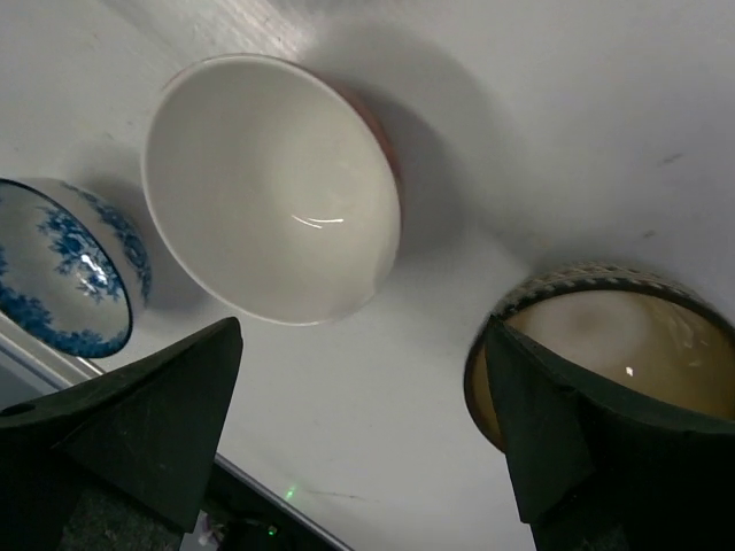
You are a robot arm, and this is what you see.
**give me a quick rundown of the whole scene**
Three bowls or cups sit on a pale, scuffed surface: one with a plain white inside and reddish outside, one white with blue floral patterns, and one with a glossy tan inside and dark rim. Two dark gripper fingers reach in from the bottom, and the surface's edge shows at the lower left.

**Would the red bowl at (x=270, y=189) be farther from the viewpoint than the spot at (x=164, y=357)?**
yes

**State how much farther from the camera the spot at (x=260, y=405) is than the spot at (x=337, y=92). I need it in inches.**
7.6 inches

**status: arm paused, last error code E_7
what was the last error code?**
The last error code was E_7.

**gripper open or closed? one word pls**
Open

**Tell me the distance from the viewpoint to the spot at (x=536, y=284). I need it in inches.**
7.6 inches

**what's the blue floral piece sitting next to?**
It's next to the bowl with the plain white interior.

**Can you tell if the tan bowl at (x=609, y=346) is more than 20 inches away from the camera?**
no

